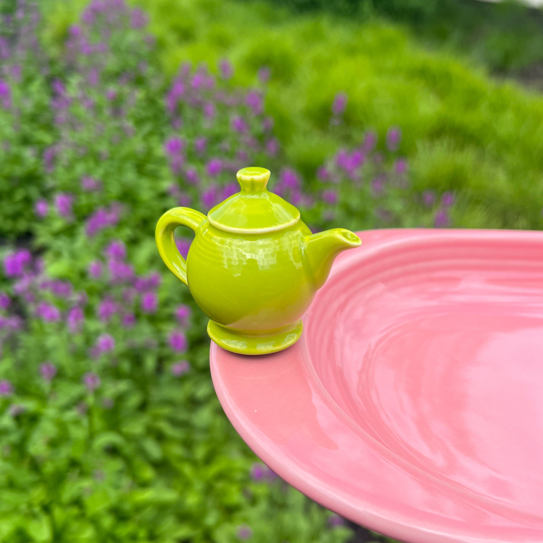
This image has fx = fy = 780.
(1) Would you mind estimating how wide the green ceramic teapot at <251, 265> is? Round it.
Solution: 0.05 metres
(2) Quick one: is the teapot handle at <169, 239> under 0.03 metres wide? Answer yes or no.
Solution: Yes
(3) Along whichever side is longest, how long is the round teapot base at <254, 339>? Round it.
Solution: 0.03 metres
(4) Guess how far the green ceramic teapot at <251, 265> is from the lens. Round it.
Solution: 0.23 metres
